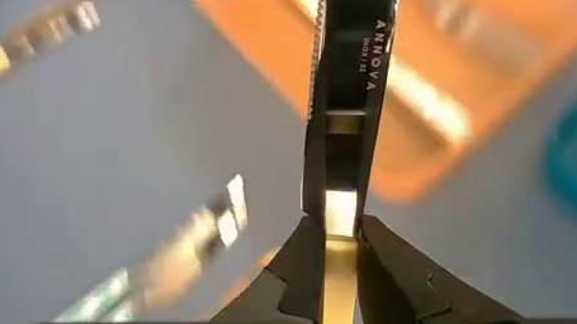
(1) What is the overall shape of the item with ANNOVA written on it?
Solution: It is long, narrow and straight.
(2) What's the distance from my viewpoint to the point at (164, 100)? Measure in inches. A rough figure will do. Answer in JSON.
Solution: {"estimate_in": 14}
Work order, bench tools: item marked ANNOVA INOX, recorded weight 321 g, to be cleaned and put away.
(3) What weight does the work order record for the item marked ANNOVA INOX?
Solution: 321 g
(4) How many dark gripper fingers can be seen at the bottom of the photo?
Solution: Two fingers
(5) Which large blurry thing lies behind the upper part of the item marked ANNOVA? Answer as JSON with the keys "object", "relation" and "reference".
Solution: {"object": "orange tray-like object", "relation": "behind", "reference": "item marked ANNOVA"}
(6) Give me the range from the camera to the held knife near (341, 108). Measure in inches. A rough figure will do. Answer in JSON.
Solution: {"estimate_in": 3}
(7) In terms of depth, which comes first from the camera: the point at (363, 119) or the point at (199, 76)? Answer in JSON.
Solution: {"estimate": "point at (363, 119)"}
(8) How far is the point at (164, 100) away from the held knife near (341, 108)? Measure in inches. A rough figure will do. Answer in JSON.
Solution: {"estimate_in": 12}
